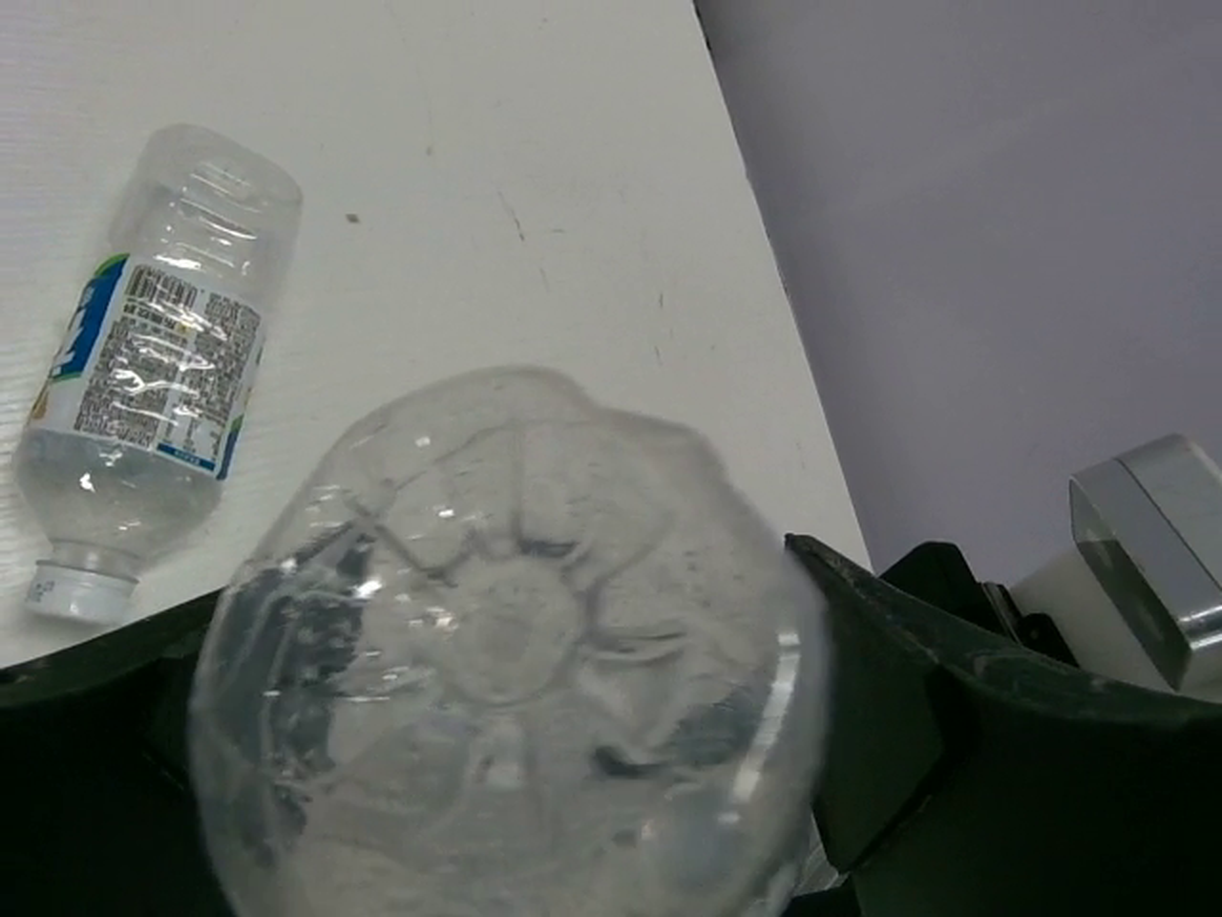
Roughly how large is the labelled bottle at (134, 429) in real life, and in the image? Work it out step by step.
True size ≈ 19.0 cm
Edge pixels: (65, 615), (240, 148)
Size in pixels = √((240 − 65)² + (615 − 148)²) = 499 px
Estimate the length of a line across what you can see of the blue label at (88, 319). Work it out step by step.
True size ≈ 4.9 cm
Edge pixels: (64, 378), (114, 256)
Size in pixels = √((114 − 64)² + (378 − 256)²) = 132 px
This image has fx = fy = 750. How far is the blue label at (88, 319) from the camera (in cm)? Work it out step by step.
Distance = focal length × true size / size in pixels = 750 × 4.9 / 132 = 27.8 cm
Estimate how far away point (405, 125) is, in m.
0.430
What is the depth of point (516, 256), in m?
0.468
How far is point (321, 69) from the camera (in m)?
0.401
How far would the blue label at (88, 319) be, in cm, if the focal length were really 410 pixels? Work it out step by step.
Distance = focal length × true size / size in pixels = 410 × 4.9 / 132 = 15.2 cm
